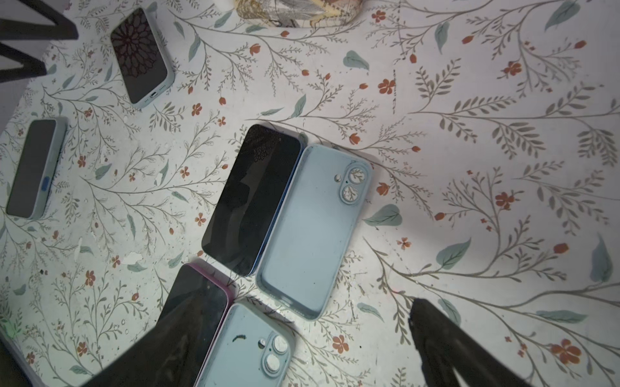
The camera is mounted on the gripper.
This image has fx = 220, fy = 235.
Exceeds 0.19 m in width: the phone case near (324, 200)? No
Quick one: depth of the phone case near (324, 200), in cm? Around 22.1 cm
